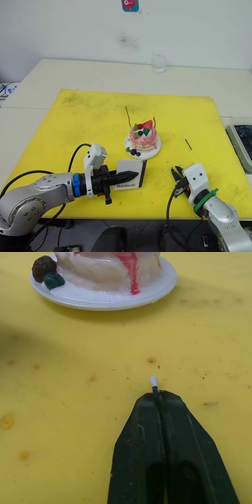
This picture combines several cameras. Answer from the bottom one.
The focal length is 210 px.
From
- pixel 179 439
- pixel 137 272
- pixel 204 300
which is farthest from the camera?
pixel 204 300

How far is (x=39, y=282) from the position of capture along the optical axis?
162mm

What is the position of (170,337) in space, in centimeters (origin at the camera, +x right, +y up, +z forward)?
(3.0, 2.7, 13.7)

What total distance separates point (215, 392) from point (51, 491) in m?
0.088

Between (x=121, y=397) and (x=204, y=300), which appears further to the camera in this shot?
(x=204, y=300)

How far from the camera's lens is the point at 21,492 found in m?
0.079

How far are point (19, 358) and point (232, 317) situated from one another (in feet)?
0.499

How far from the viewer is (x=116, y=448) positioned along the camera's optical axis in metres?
0.069

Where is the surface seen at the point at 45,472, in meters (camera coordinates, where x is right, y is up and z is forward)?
(-0.032, -0.038, 0.083)

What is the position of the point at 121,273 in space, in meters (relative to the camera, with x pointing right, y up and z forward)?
(-0.003, 0.072, 0.140)

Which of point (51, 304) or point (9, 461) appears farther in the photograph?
point (51, 304)

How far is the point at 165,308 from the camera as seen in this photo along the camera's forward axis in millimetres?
160

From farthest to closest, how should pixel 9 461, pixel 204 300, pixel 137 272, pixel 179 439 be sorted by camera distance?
pixel 204 300 > pixel 137 272 > pixel 9 461 > pixel 179 439

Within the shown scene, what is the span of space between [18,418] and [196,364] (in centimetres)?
9.8

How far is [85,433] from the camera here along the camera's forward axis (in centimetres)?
9.4

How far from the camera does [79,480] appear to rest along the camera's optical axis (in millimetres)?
81

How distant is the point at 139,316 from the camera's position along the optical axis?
0.153 m

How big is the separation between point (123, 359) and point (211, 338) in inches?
2.47

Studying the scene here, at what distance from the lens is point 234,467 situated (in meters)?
0.082

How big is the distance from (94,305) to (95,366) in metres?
0.047

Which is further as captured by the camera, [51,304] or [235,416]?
[51,304]

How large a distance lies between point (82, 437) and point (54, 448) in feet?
0.040

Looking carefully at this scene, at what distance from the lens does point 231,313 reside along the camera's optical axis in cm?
15.6
